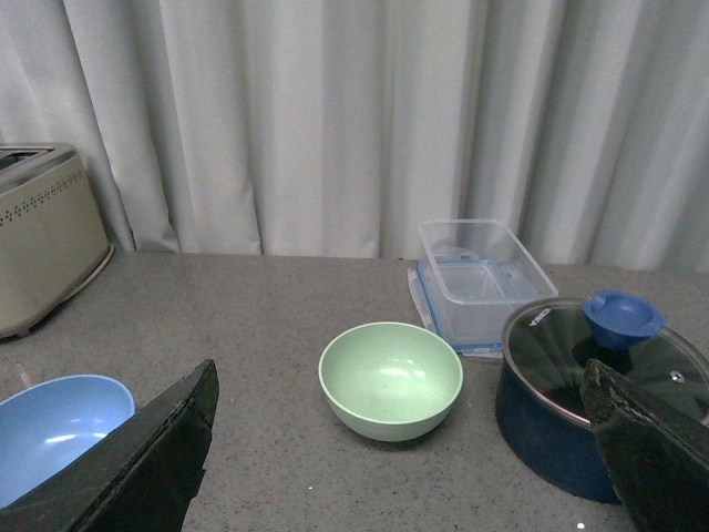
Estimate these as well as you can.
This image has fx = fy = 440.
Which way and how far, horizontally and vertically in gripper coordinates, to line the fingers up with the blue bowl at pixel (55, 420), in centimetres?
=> The sideways and vertical offset from the gripper's axis to the blue bowl at pixel (55, 420) is 28.0 cm to the left and 24.6 cm down.
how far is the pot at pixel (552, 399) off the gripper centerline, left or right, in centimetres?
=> From here, 13.9 cm to the right.
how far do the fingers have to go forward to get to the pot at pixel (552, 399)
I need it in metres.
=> Something like 0.161 m.
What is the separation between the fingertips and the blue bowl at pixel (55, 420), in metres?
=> That's about 0.423 m.
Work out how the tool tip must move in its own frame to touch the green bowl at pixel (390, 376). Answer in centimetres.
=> You'd move 2.8 cm to the right, 25.5 cm down and 26.9 cm forward.
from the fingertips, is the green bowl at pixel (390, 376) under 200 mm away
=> No.
